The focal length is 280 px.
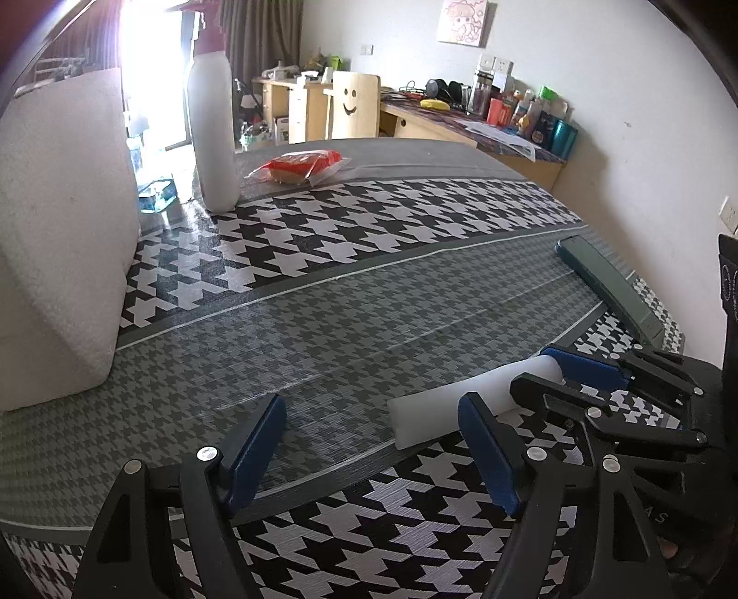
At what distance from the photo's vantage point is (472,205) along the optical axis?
10.86 inches

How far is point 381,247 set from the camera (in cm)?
20.4

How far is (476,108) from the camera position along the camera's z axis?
826 millimetres

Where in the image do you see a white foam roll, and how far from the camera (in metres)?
(443, 406), 0.119 metres

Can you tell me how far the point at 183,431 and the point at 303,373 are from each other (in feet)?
0.222

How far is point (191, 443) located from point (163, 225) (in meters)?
0.204

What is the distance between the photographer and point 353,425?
0.400ft

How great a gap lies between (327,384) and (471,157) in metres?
0.457

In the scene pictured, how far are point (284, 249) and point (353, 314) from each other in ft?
0.250

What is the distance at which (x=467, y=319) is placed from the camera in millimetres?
170

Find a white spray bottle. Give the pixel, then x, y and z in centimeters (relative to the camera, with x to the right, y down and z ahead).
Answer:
(212, 119), at (-12.0, -15.2, 14.9)

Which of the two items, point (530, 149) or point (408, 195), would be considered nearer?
point (408, 195)

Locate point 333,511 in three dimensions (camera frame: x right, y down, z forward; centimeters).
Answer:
(-1.6, 7.8, 9.7)

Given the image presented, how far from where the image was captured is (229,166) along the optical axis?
0.189 metres

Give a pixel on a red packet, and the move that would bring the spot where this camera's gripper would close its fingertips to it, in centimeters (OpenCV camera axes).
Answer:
[300,165], offset (-6.8, -18.5, 10.8)

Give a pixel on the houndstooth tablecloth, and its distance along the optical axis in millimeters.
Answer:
(351, 294), 171 millimeters

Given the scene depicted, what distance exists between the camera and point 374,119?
775mm

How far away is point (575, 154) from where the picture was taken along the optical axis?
71.5cm

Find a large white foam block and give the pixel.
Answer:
(60, 253)

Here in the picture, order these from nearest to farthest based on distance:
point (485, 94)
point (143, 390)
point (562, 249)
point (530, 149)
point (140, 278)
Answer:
point (143, 390) < point (140, 278) < point (562, 249) < point (530, 149) < point (485, 94)

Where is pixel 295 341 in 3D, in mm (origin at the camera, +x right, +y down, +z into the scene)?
(-40, 11, 146)

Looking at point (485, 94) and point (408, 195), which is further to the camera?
point (485, 94)
